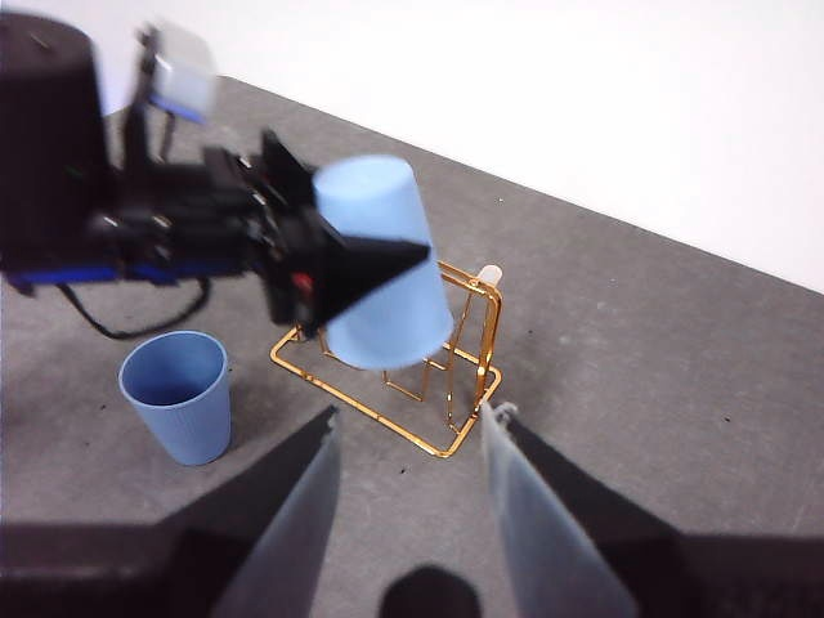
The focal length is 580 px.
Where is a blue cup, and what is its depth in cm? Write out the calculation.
Position in the image: (173, 379)
Edge pixels: (171, 333), (178, 461)
Span in the image = sqrt((178 - 171)**2 + (461 - 333)**2) = 128 px
True span ~ 11.6 cm
Distance from the camera = focal length * true span / span in the image = 580 * 11.6 / 128 = 52.6 cm
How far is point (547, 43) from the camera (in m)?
0.760
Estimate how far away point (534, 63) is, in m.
0.786
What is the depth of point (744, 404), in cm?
62.5
